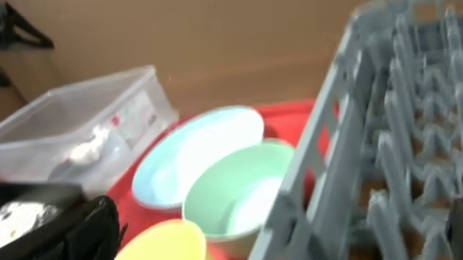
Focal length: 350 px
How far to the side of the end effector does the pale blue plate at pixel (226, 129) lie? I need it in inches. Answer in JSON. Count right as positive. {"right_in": -3}
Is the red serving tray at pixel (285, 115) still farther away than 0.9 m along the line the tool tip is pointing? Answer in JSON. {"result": false}
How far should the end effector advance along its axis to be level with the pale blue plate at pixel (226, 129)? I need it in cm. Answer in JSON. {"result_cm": 35}
